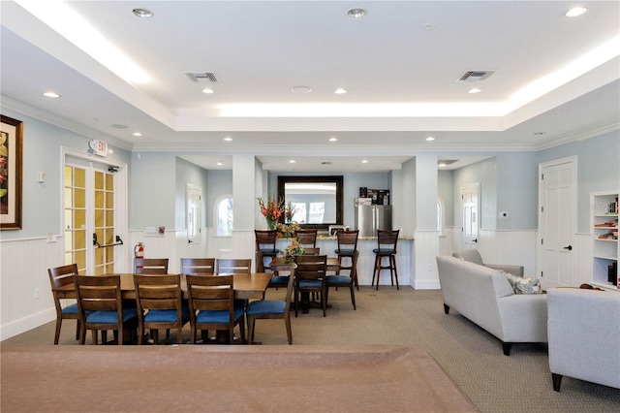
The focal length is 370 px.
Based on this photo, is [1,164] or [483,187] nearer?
[1,164]

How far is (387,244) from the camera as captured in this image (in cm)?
657

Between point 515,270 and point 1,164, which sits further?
point 515,270

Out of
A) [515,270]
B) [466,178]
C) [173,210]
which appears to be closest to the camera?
[515,270]

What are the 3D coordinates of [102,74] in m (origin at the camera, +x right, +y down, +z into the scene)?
(-2.00, -1.27, 3.54)

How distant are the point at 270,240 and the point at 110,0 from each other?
4.19m

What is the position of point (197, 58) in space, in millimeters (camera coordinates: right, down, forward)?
(-1141, -1494, 3723)

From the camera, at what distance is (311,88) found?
4641 millimetres

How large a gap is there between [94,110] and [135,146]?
2.25 metres

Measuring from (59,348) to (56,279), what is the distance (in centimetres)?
232

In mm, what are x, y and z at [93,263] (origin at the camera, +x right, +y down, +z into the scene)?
(-3261, 853, 5543)

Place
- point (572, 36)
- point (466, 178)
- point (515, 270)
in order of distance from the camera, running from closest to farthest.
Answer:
point (572, 36)
point (515, 270)
point (466, 178)

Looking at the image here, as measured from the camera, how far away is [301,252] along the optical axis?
16.8ft

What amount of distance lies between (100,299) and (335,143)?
440 cm

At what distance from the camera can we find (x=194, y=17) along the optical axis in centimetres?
293

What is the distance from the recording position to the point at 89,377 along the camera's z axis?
1219 millimetres

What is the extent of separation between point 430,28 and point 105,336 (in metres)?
4.13

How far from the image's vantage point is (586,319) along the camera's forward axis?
2656 millimetres

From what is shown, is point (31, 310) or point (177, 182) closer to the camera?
point (31, 310)

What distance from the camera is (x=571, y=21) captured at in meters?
3.04

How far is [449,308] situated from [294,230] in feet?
8.59

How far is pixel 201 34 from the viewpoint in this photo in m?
3.21

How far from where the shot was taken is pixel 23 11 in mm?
2602
